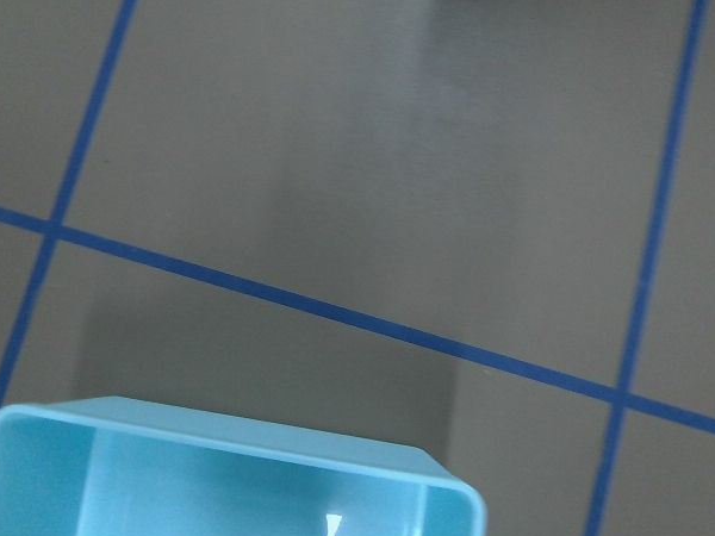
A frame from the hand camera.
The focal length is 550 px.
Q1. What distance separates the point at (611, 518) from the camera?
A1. 33.9 centimetres

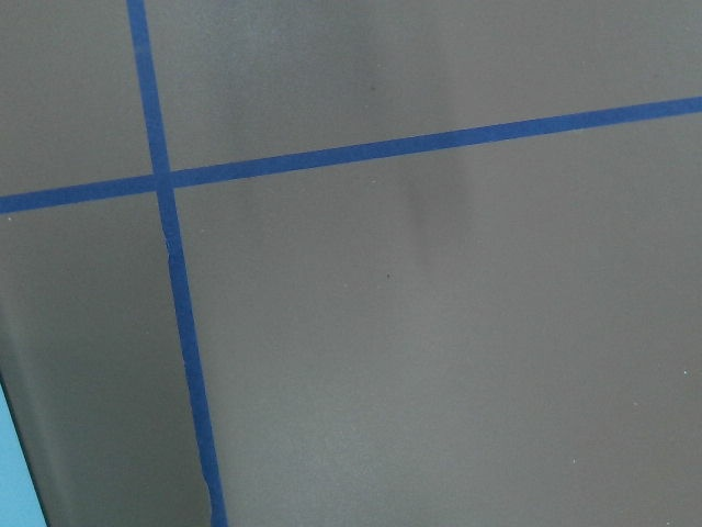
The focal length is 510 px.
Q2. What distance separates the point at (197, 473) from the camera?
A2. 30.8 centimetres

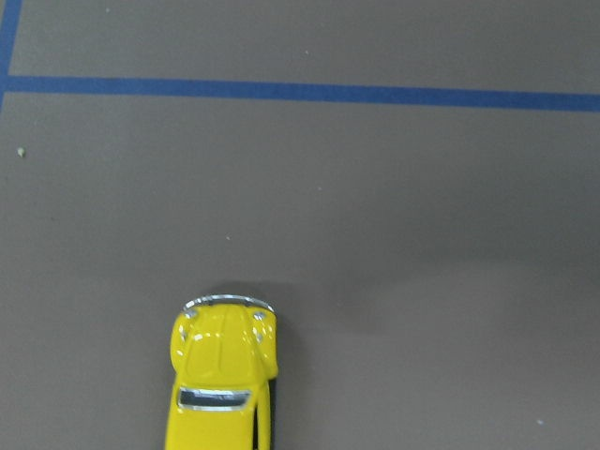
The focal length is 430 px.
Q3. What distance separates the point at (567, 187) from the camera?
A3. 22.2 centimetres

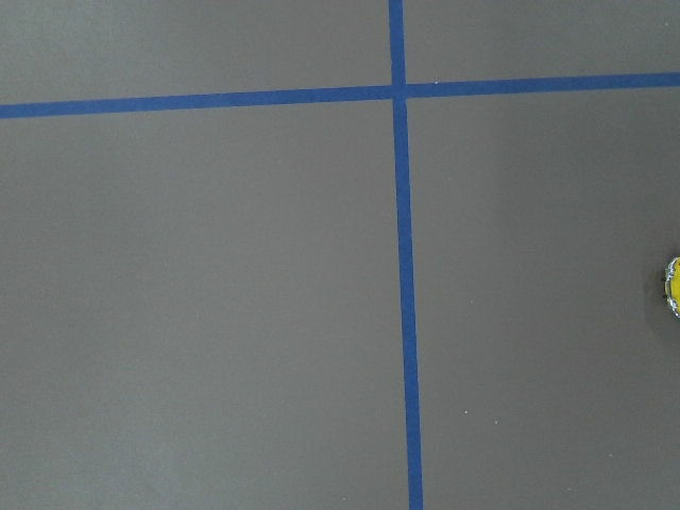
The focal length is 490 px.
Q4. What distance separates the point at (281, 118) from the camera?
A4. 35.6 centimetres

